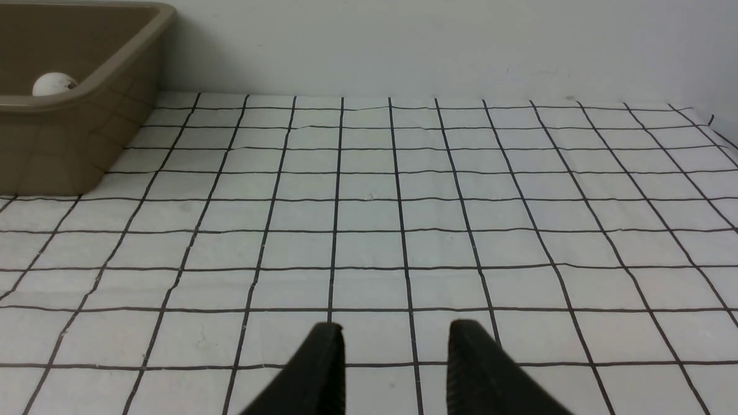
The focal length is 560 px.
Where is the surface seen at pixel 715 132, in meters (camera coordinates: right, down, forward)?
(0.348, -0.075, 0.564)

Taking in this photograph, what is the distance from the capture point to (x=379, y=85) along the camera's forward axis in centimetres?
57.5

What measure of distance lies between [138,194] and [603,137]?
40.1 cm

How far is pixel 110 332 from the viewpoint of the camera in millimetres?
314

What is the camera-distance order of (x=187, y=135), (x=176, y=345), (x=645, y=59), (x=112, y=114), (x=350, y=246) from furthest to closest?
1. (x=645, y=59)
2. (x=187, y=135)
3. (x=112, y=114)
4. (x=350, y=246)
5. (x=176, y=345)

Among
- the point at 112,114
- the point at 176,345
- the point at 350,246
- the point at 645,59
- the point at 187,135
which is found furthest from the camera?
the point at 645,59

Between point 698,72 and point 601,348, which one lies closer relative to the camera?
point 601,348

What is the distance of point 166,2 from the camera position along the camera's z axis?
531 millimetres

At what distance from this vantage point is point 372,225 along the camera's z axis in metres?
0.400

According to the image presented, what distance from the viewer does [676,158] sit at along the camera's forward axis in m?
0.486

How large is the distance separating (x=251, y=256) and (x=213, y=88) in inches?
10.73

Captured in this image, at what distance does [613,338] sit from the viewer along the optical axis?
0.317 meters

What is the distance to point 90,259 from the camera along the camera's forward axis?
1.202 feet

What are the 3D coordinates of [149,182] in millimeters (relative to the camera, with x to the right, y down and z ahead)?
(-170, -20, 444)

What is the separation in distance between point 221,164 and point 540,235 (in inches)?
10.20

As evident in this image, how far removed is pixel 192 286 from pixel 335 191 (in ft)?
0.448

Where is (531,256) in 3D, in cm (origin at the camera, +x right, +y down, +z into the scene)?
(10.8, 3.3, 37.4)

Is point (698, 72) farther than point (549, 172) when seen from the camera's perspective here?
Yes

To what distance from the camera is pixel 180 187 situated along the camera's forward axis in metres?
0.439

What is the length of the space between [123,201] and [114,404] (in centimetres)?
18.5

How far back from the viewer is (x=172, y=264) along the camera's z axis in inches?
14.31

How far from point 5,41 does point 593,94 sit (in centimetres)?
56.7

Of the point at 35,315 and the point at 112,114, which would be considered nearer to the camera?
the point at 35,315
